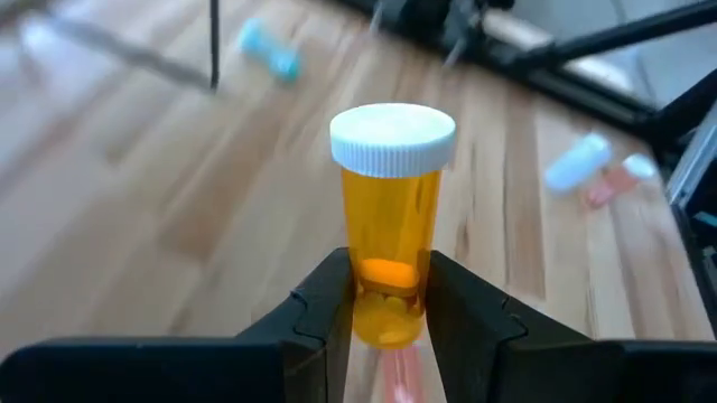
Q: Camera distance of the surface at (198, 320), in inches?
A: 8.7
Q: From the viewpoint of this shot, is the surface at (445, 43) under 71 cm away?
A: Yes.
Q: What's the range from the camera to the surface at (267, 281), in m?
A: 0.247
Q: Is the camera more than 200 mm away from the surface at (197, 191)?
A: Yes.
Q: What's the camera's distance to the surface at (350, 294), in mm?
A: 85
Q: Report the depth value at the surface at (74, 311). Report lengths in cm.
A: 20.6
